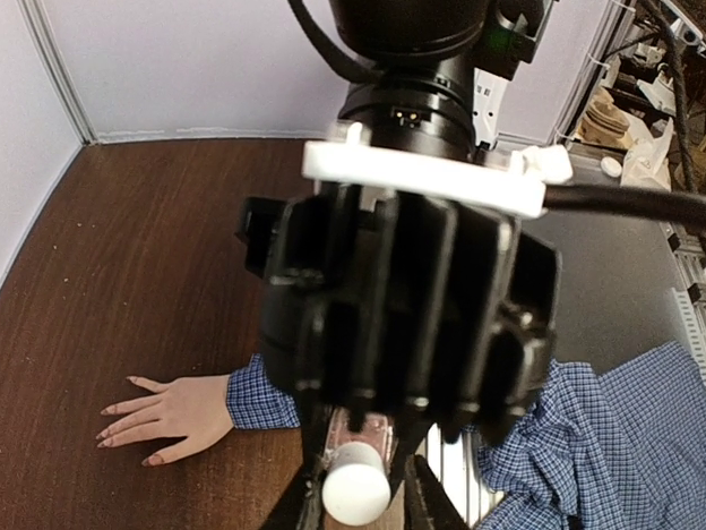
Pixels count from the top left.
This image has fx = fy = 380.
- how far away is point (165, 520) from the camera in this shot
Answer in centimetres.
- 31.9 centimetres.
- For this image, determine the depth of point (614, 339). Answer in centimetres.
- 45.1 centimetres.
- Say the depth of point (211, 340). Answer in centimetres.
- 44.3 centimetres.
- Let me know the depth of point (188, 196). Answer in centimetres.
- 57.5 centimetres.
